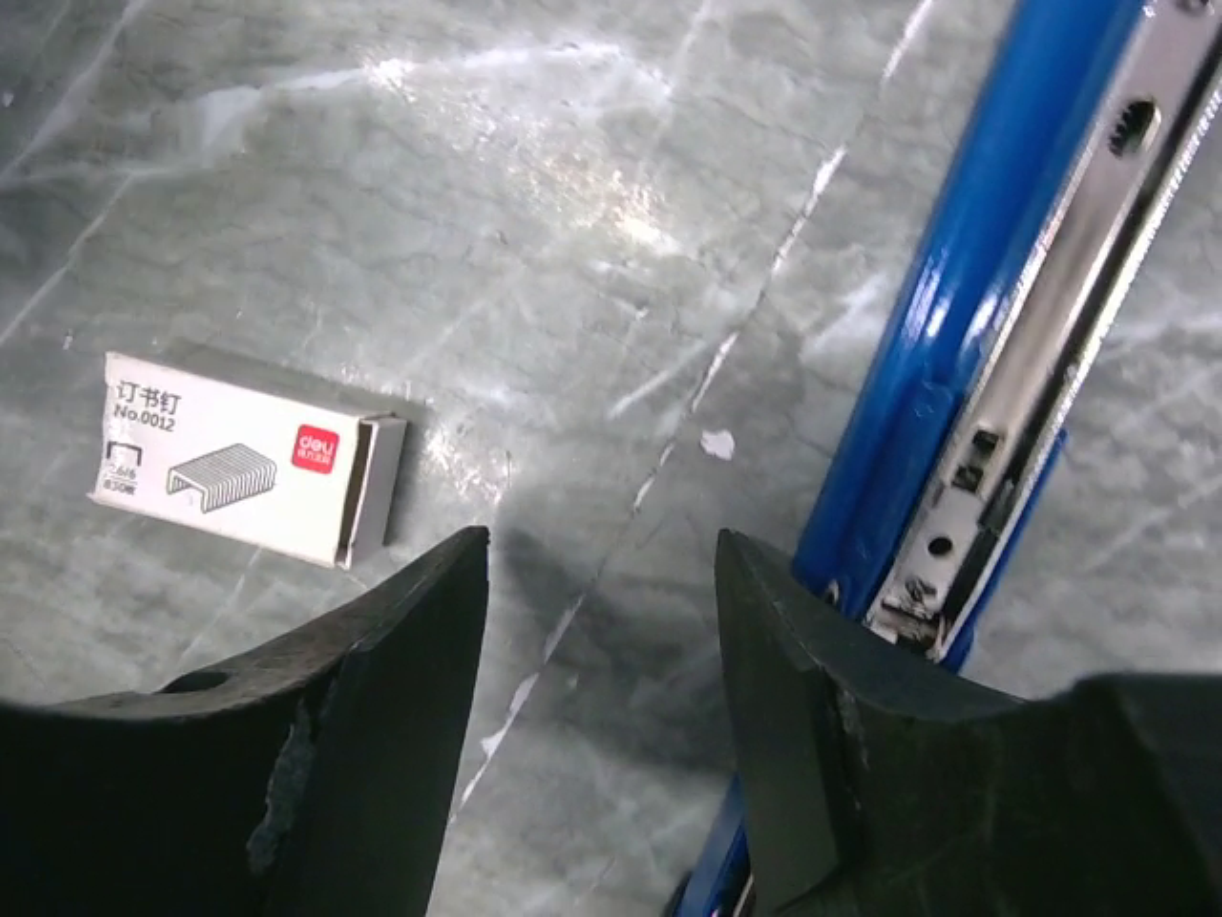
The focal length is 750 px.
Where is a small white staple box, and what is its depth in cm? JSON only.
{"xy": [287, 476], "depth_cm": 14.6}
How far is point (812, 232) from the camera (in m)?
0.146
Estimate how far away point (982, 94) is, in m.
0.138
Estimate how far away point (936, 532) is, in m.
0.138
